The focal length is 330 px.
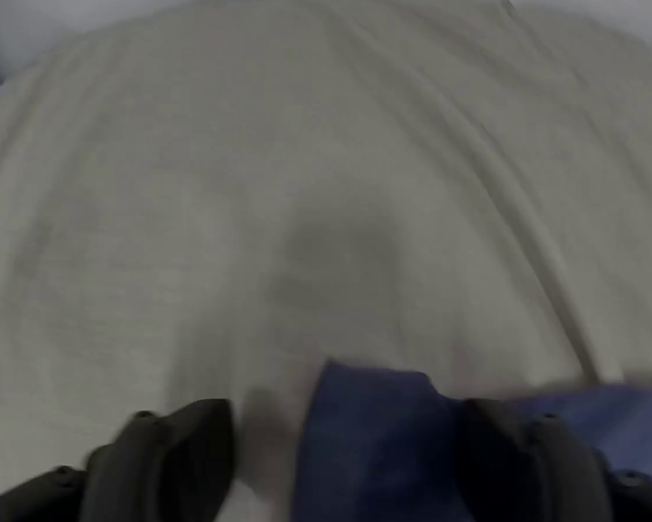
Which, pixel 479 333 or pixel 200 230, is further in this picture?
pixel 200 230

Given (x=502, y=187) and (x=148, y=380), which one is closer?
(x=148, y=380)

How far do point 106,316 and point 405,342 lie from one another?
4.80 inches

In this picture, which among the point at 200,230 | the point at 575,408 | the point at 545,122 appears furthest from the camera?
the point at 545,122

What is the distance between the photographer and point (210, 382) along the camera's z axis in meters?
0.106

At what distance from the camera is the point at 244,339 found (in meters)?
0.114

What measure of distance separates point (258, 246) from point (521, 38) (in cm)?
35.5

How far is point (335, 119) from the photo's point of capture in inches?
7.04

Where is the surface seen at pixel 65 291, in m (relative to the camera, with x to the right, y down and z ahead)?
(-0.128, 0.015, 0.131)

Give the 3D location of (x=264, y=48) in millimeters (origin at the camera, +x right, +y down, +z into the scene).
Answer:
(-55, -185, 248)

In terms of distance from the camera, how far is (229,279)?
128 millimetres

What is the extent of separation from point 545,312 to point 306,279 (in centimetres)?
9.4

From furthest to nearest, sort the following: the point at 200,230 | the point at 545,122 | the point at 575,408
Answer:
the point at 545,122, the point at 200,230, the point at 575,408

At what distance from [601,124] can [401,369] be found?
0.781 ft

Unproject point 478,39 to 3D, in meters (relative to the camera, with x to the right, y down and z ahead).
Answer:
(0.145, -0.214, 0.251)

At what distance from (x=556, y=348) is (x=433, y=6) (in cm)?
40.5

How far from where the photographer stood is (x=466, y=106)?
0.183m

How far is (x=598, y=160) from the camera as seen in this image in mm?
156

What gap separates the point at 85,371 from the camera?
0.359 ft

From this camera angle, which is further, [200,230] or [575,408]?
[200,230]

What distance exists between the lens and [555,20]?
1.063 feet

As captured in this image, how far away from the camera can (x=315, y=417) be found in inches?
4.05

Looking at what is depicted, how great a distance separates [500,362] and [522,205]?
7.9cm
